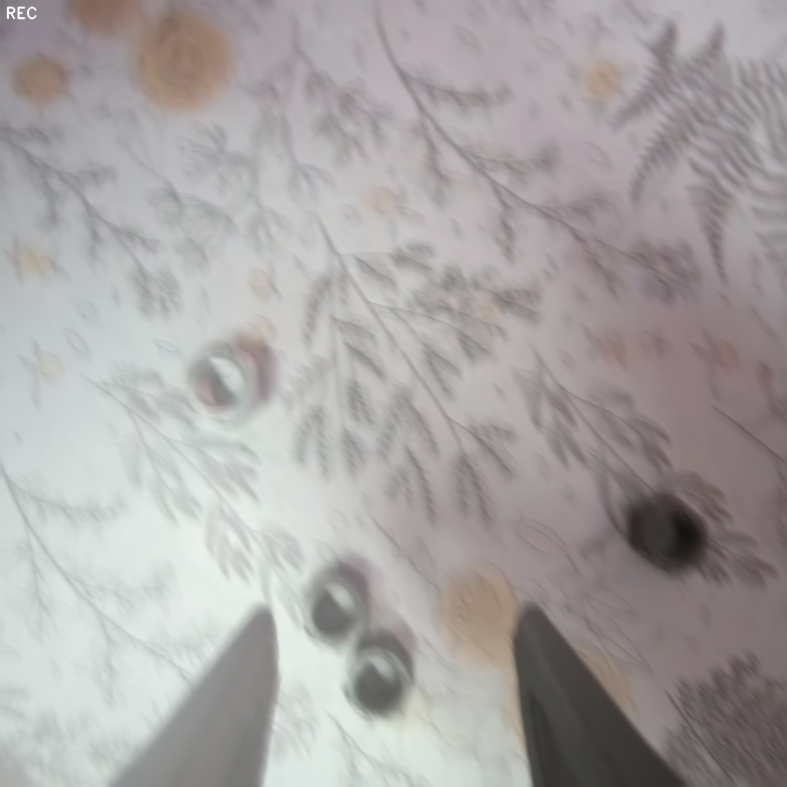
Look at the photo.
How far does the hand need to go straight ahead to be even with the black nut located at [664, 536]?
5.3cm.

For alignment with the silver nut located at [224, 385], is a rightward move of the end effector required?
No.

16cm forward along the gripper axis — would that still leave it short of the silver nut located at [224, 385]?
No.

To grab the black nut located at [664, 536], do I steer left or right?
Right.

